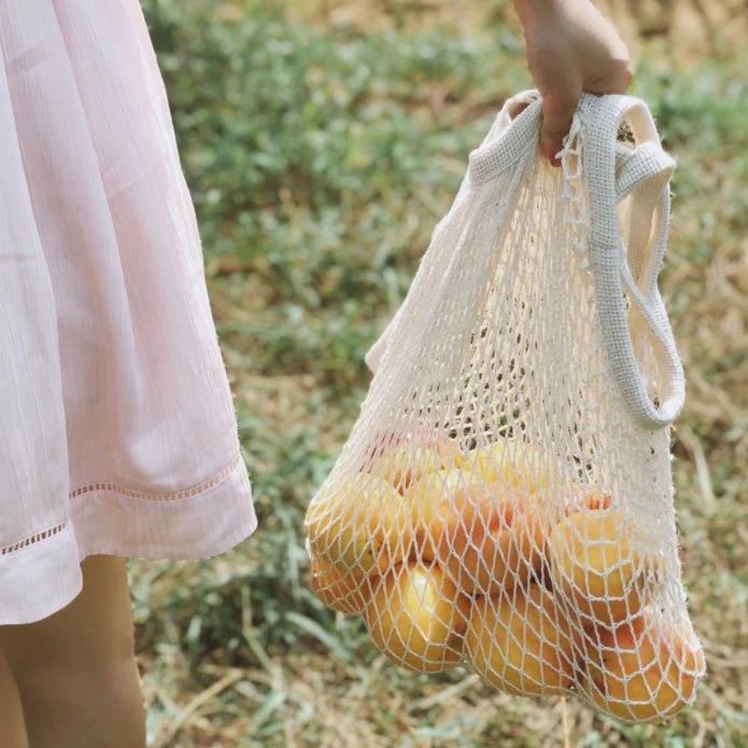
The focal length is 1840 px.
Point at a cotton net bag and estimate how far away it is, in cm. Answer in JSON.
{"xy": [525, 432], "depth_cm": 122.7}
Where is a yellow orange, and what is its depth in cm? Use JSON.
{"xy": [644, 672], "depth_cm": 119.4}
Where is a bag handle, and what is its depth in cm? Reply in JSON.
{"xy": [629, 249], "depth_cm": 120.6}
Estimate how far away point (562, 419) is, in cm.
119.9
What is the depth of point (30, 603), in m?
1.05
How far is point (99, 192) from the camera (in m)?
1.05
